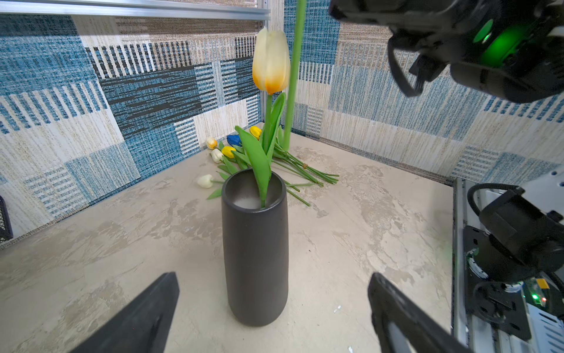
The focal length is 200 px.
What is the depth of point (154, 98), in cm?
56.1
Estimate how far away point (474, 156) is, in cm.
54.7
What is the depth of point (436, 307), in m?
0.32
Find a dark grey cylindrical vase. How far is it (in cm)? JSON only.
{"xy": [255, 228], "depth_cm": 19.4}
